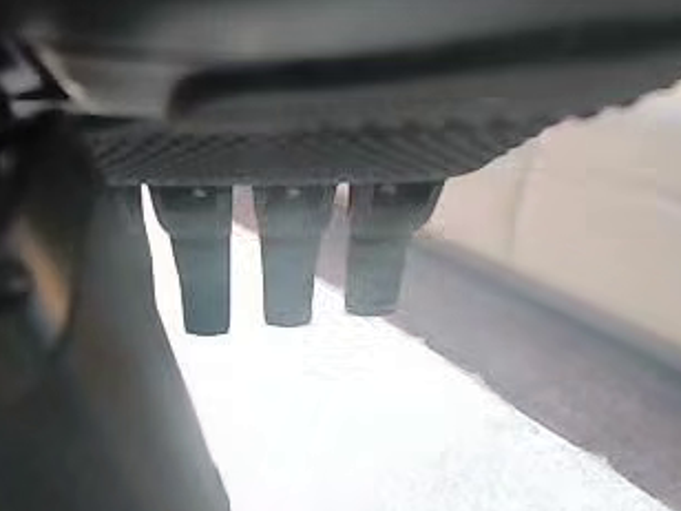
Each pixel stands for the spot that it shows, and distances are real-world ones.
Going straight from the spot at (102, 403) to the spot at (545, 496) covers 62.0 centimetres.
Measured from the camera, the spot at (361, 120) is 6.5 centimetres away.
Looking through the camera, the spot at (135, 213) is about 7.1 centimetres away.
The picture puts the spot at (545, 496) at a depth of 60.8 centimetres.
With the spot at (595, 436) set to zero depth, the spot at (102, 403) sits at -62.4 centimetres.
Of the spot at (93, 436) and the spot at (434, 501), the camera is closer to the spot at (93, 436).
